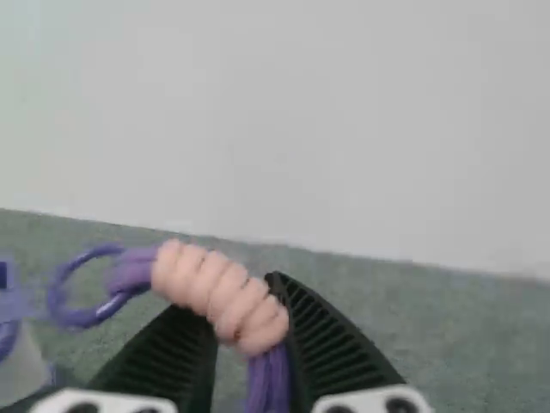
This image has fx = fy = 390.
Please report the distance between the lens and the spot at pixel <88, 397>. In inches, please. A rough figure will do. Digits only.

3

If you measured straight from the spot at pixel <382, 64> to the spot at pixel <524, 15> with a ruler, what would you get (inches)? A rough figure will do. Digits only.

6

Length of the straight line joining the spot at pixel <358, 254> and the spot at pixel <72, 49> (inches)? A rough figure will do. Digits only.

17

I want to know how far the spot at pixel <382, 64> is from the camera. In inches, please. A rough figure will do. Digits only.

17

